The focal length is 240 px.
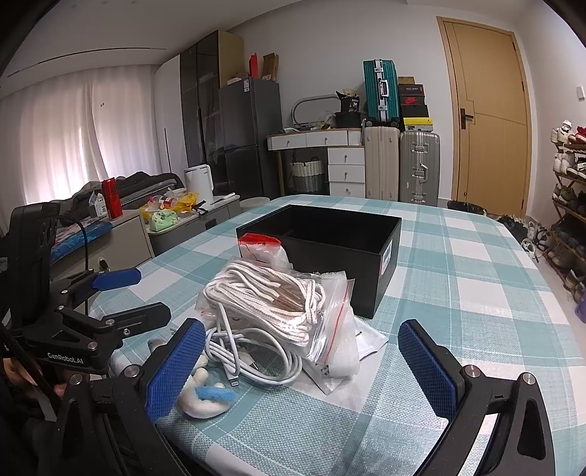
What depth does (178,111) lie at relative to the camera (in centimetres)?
267.4

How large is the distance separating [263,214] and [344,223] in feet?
1.04

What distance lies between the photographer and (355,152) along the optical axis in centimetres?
189.4

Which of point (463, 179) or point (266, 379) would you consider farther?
point (463, 179)

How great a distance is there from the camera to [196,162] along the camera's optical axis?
2.87m

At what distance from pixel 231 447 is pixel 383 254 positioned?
20.1 cm

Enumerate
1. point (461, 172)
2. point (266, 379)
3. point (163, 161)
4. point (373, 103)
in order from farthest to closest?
point (163, 161) > point (461, 172) > point (373, 103) > point (266, 379)

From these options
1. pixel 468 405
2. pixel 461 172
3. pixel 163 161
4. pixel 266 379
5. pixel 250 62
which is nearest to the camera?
pixel 468 405

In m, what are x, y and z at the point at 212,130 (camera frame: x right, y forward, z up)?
(-0.980, 2.537, 1.320)

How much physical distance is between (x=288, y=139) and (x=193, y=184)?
4.250ft

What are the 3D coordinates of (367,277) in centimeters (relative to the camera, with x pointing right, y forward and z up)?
(6.7, 20.2, -3.5)

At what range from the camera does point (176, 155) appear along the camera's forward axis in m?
3.01

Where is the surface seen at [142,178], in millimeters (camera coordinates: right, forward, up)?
(-1518, 1972, 634)

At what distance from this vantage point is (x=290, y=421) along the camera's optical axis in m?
0.12

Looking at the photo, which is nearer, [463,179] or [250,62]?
[463,179]

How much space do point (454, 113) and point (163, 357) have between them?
2564 mm

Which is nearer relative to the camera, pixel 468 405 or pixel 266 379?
pixel 468 405

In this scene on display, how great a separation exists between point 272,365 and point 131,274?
180mm

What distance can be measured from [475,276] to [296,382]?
284mm

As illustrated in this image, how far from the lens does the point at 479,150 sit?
64.25 inches

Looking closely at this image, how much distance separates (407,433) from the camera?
3.99 inches

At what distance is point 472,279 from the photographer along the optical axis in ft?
0.83

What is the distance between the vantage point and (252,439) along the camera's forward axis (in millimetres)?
112
